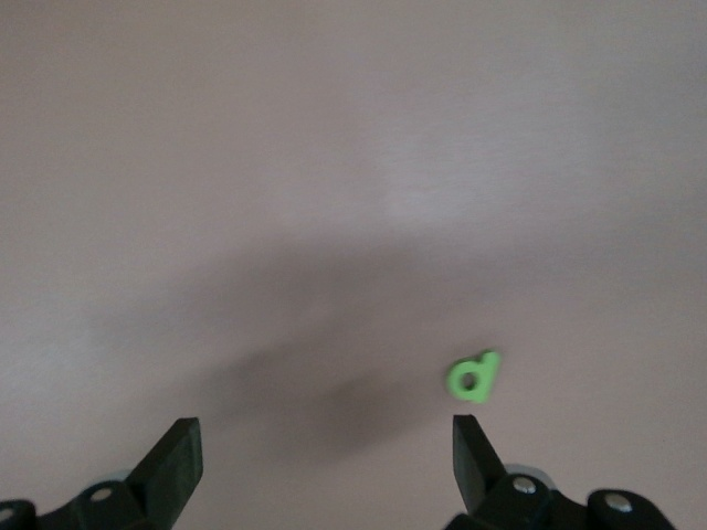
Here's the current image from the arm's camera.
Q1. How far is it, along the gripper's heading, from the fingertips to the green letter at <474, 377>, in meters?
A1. 0.09

